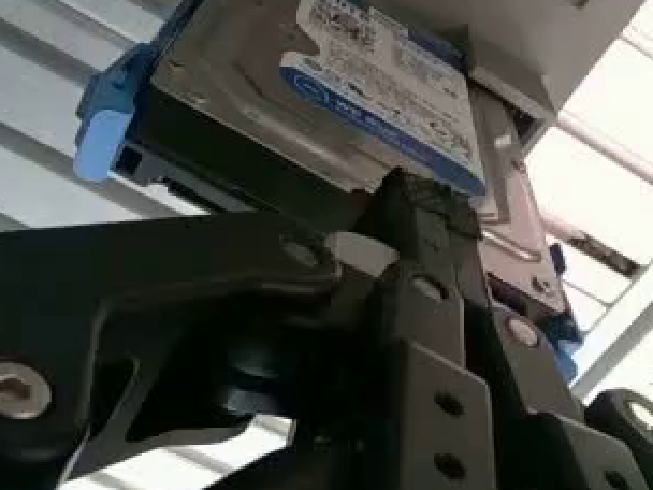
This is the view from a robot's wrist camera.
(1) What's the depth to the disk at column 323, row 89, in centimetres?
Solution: 20.6 centimetres
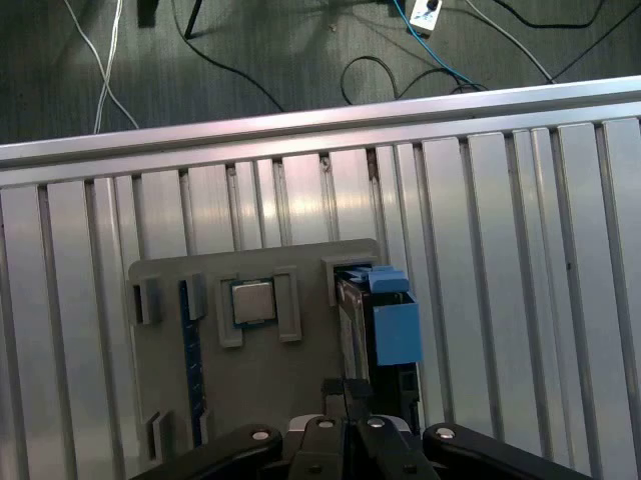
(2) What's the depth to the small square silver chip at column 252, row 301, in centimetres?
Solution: 31.4 centimetres
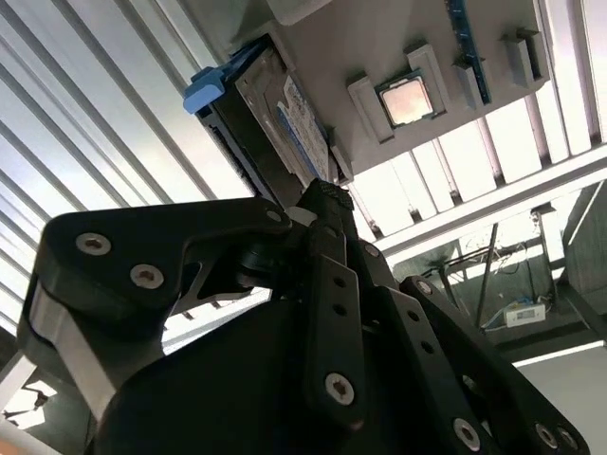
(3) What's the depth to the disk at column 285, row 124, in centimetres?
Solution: 19.2 centimetres
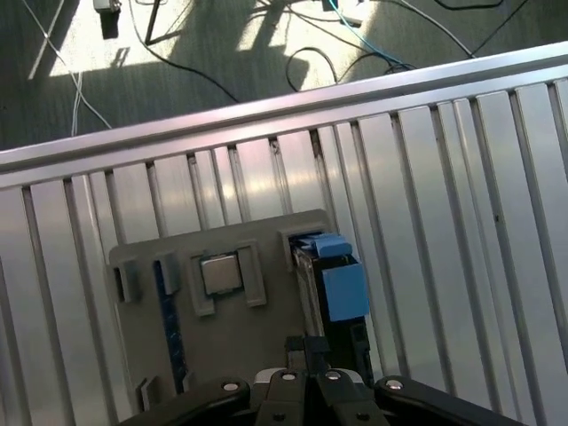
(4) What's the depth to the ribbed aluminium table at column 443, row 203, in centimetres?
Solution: 33.8 centimetres
